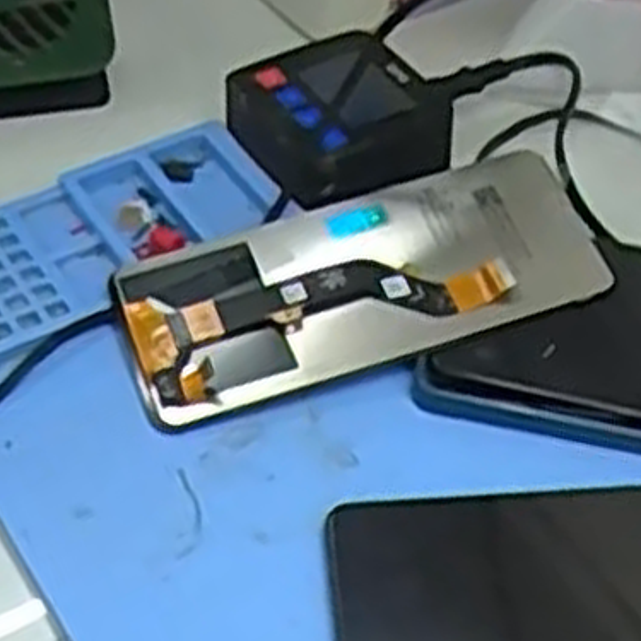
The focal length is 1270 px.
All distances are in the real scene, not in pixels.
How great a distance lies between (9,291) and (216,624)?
0.494 feet

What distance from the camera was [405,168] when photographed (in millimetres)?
471

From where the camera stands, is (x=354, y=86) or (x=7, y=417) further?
(x=354, y=86)

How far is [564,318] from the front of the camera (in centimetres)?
42.9

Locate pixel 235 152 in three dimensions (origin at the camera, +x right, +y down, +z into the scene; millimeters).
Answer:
(-33, -65, 503)

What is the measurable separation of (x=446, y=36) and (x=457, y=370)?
260mm

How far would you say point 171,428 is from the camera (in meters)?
0.407

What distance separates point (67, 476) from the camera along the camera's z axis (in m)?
0.394

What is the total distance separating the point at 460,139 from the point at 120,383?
199mm

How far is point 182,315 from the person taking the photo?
1.398ft

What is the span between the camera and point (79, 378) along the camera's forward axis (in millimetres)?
420

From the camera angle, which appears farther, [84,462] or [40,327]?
[40,327]

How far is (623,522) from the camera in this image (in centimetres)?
59.5

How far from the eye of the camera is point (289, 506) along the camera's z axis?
0.390 m

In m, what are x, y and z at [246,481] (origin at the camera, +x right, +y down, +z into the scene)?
(-0.023, 0.051, 0.398)

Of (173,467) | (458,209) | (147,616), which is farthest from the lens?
(458,209)

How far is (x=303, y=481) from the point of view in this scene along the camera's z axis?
0.397m

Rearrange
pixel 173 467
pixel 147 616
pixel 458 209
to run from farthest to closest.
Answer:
pixel 458 209
pixel 173 467
pixel 147 616

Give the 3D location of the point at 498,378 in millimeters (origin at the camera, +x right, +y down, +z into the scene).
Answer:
(59, 19, 423)

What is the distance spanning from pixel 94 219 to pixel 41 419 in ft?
0.313

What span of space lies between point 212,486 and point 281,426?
0.104ft

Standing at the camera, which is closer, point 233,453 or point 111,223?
point 233,453

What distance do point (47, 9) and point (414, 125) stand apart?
5.91 inches
